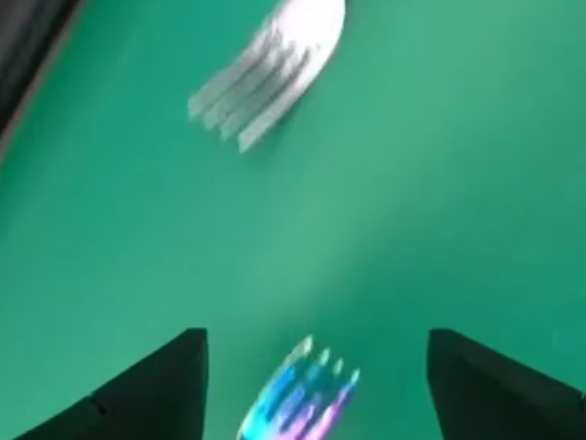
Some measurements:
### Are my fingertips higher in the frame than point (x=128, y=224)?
no

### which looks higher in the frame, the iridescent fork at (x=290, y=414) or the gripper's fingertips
the gripper's fingertips

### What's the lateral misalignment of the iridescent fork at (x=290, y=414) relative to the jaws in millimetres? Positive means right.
-4

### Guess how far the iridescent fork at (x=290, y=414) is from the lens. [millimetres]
171

